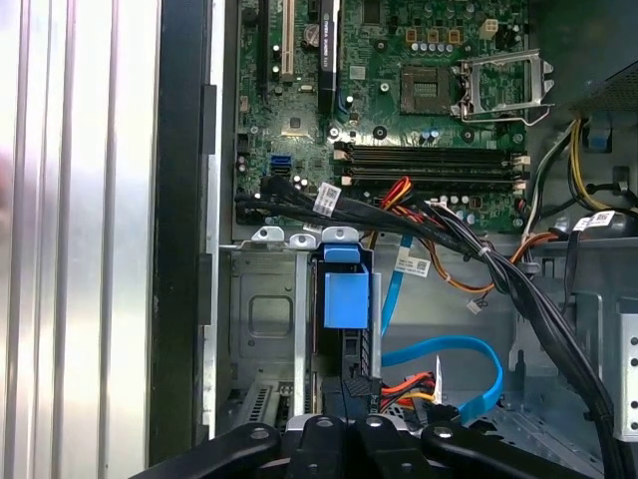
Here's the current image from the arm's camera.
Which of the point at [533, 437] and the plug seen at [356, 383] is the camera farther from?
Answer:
The point at [533, 437].
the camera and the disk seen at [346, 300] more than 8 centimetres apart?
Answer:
Yes.
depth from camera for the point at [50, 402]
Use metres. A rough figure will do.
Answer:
0.34 metres.
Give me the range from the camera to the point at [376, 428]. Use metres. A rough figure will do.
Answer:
0.11 metres.
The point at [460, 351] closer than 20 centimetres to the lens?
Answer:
No.
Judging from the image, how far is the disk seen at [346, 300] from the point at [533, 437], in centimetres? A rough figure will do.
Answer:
19 centimetres.
